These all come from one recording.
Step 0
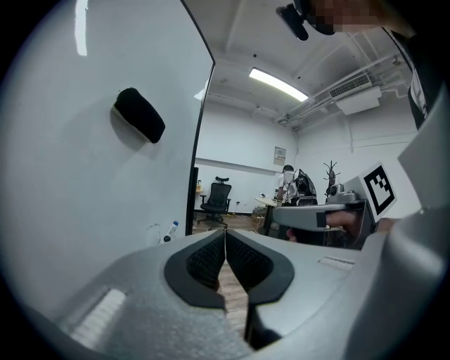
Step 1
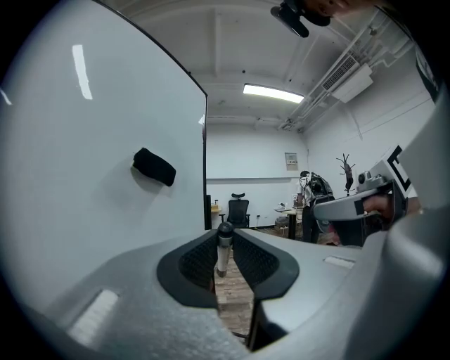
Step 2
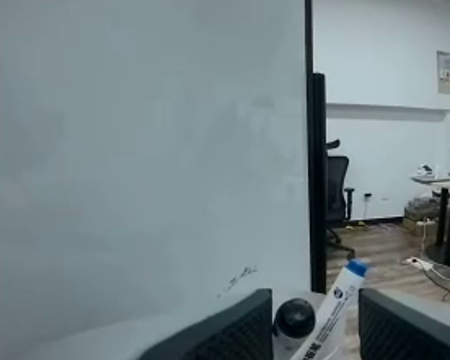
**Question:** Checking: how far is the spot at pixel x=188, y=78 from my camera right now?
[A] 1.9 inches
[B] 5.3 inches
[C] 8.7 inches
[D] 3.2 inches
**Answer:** [B]

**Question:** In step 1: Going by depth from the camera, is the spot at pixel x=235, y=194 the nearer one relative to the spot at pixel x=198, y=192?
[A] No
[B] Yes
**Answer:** [A]

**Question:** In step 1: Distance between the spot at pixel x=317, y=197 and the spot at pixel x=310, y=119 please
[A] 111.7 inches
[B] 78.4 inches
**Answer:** [A]

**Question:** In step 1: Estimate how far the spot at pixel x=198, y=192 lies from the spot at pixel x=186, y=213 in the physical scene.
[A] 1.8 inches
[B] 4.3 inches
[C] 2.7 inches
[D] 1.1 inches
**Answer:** [B]

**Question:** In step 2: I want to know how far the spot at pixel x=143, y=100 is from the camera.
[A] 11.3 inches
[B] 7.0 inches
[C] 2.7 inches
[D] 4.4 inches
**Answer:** [D]

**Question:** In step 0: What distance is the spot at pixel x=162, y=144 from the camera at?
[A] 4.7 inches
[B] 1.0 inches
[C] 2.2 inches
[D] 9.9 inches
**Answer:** [D]

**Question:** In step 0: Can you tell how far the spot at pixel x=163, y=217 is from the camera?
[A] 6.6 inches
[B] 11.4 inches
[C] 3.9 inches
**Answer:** [B]

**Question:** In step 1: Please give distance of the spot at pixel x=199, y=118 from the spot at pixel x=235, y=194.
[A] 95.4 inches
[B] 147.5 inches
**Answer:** [A]

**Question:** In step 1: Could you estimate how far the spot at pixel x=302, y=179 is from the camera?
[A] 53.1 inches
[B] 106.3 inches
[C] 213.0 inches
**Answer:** [A]

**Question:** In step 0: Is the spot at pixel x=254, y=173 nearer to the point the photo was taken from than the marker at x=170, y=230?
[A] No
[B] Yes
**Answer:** [A]

